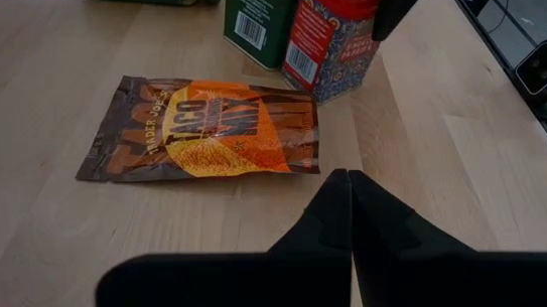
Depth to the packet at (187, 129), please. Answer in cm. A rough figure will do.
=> 19
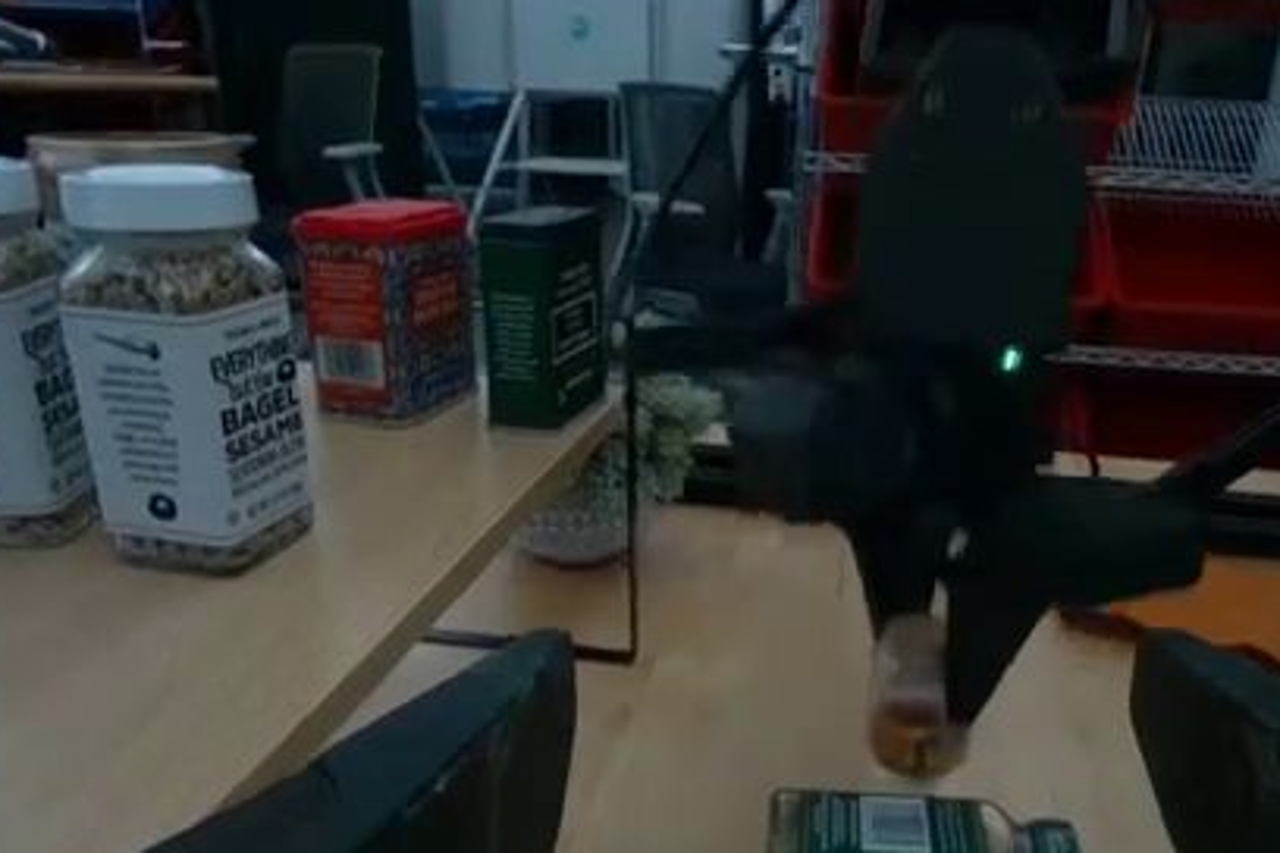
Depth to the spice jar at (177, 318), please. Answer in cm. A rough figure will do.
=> 26
